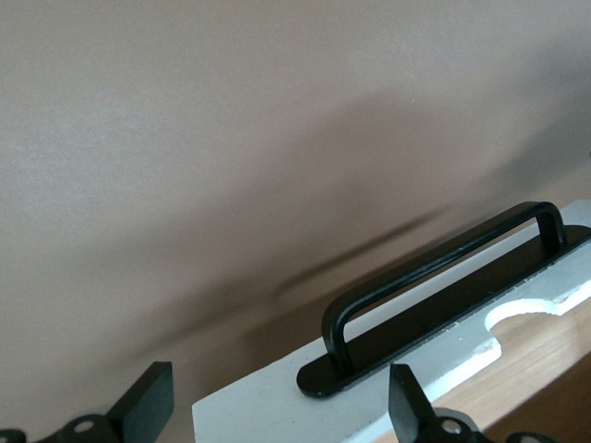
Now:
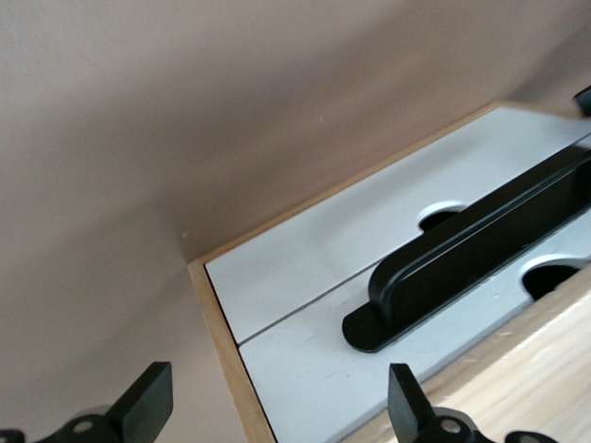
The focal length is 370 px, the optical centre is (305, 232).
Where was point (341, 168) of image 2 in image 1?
hidden
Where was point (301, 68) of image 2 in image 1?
[324, 260]
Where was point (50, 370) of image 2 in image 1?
out of view
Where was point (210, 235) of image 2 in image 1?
hidden
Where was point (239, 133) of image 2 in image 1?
[270, 312]
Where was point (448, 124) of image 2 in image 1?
hidden
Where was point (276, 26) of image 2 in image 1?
[305, 230]
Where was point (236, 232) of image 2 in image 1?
hidden
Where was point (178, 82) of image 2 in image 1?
[224, 274]
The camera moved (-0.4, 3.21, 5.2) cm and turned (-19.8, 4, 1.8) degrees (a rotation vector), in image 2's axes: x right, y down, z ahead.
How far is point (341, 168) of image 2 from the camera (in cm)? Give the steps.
In image 1: hidden, so can't triangulate
Estimated depth ≈ 33.2 cm
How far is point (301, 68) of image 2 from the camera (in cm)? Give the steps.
In image 1: (324, 260)
Lens distortion: small
With the camera's turn undone = (324, 260) rotated by (19.8, -4, -1.8) degrees = (297, 129)
Parallax in y = 129 - 68 = 61 px
Pixels from centre = 129 - 232 = -103 px
Depth = (focal length × move down - pixels from centre × move ahead) / parallax = (370 × 3.21 - (-103) × 5.2) / 61 = (1187.7 - (-535.6)) / 61 = 1723.3 / 61 = 28.3 cm
